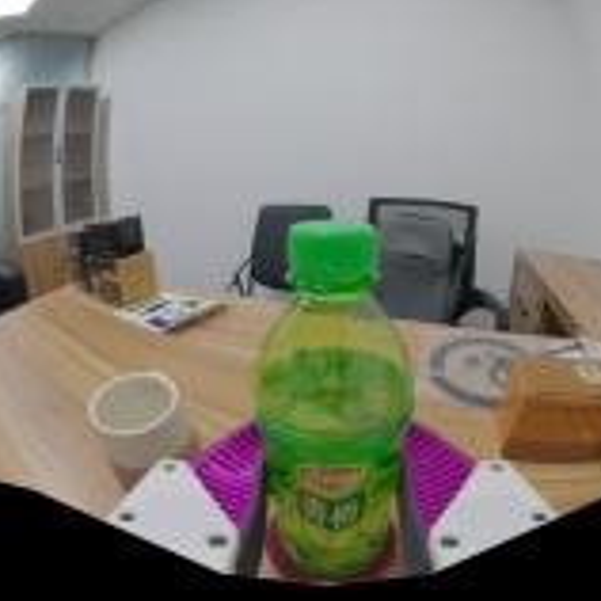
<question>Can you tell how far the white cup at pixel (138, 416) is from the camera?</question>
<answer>24.5 cm.</answer>
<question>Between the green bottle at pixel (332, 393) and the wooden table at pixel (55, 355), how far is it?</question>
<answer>50.5 cm.</answer>
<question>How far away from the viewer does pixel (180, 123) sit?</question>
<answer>170.9 cm.</answer>
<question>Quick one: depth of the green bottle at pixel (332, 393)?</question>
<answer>8.9 cm.</answer>
